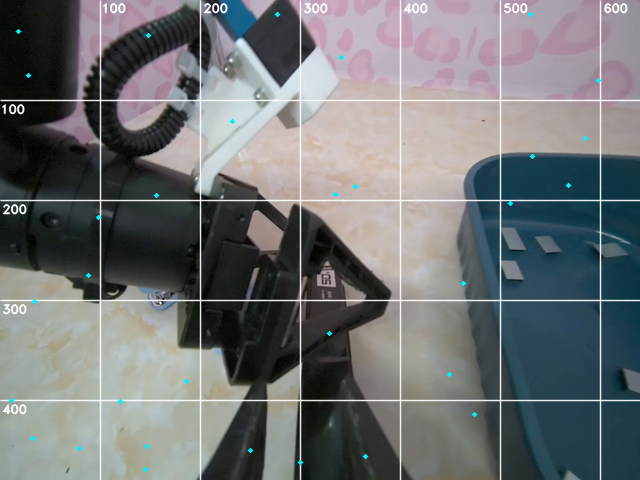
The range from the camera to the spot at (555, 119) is 39.6 cm.
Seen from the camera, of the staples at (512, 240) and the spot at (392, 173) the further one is the spot at (392, 173).
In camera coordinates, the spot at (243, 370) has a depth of 9.7 cm.
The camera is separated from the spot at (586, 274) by 22.7 cm.
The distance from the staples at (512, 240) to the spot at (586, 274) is 5.3 cm.
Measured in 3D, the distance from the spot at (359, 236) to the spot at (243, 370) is 19.5 cm.
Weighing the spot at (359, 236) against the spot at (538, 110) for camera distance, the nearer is the spot at (359, 236).
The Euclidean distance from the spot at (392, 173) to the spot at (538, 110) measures 26.1 cm.
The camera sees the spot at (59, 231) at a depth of 9.2 cm.
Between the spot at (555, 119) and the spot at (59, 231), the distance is 54.1 cm.
